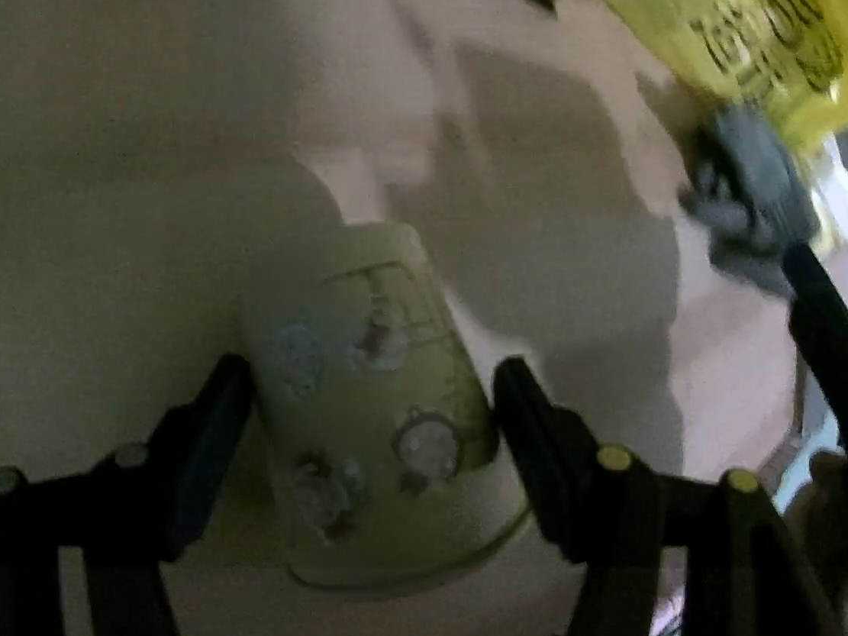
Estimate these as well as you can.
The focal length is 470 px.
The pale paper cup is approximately 5cm in width.
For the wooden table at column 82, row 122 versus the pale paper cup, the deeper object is the wooden table.
